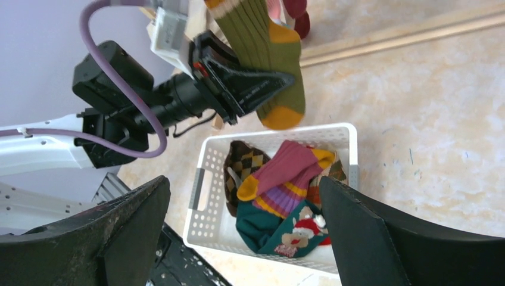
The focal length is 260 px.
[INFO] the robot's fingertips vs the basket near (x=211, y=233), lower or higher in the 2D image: higher
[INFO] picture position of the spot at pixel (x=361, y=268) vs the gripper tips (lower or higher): lower
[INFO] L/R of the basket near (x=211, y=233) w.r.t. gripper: left
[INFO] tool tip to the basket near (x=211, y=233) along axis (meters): 0.113
